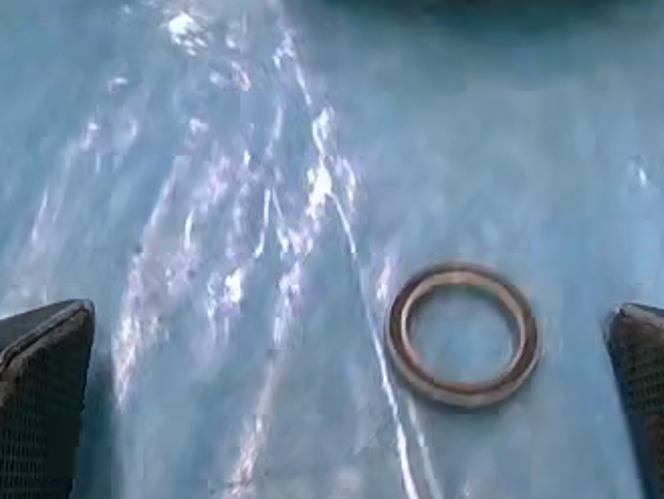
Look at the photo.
Operator: From the viewpoint of this shot, is the spot at pixel 269,431 under 0.078 meters away?
Robot: no
Operator: Judging from the image, how far is the spot at pixel 652,11 from the spot at pixel 132,53? (Unit: meters) Number only.
Robot: 0.090
Operator: Quick one: depth of the spot at pixel 132,53? (Unit: meters) Number only.
Robot: 0.137
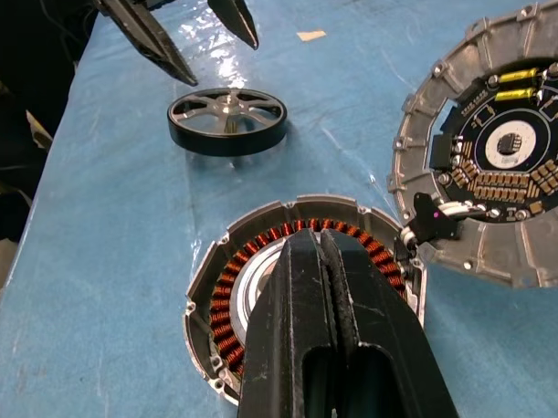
Operator: From the viewpoint of this shot, is the spot at pixel 435,127 under 0.09 meters away?
Robot: no
Operator: Judging from the image, how far is the spot at pixel 116,76 from the spot at pixel 435,127? (Unit: meters) Number only.
Robot: 0.384
Operator: Quick one: depth of the spot at pixel 530,204? (Unit: meters) Number only.
Robot: 0.110
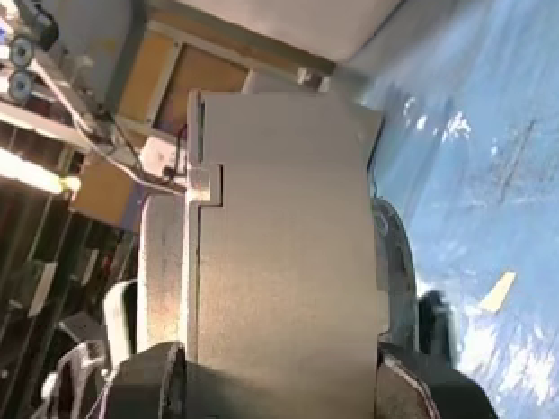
Operator: From the viewpoint of this shot, is the spot at pixel 540,374 under 0.76 meters away?
Robot: yes
Operator: Judging from the image, how far is the spot at pixel 419,0 from the spot at pixel 419,123? (Unit: meters) Number only.
Robot: 0.286
Operator: Quick one: depth of the spot at pixel 419,0? (Unit: meters) Number only.
Robot: 0.929
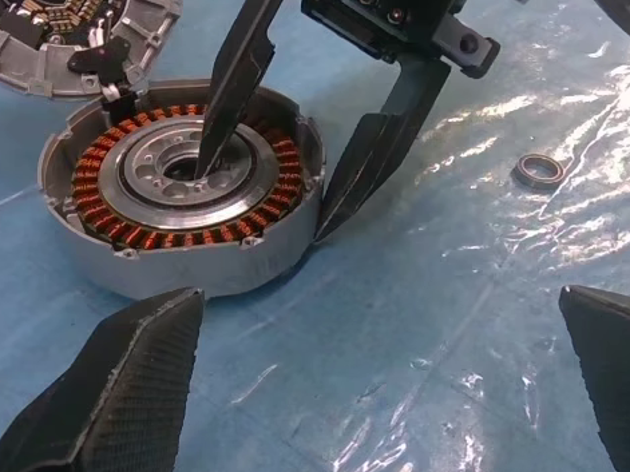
Operator: From the viewpoint of this shot, is the spot at pixel 131,201 under 0.08 meters away?
Robot: no
Operator: Judging from the image, how far is the spot at pixel 413,173 from the spot at pixel 388,289? (Unit: meters) Number only.
Robot: 0.065
Operator: Quick one: depth of the spot at pixel 626,155? (Unit: meters) Number only.
Robot: 0.239
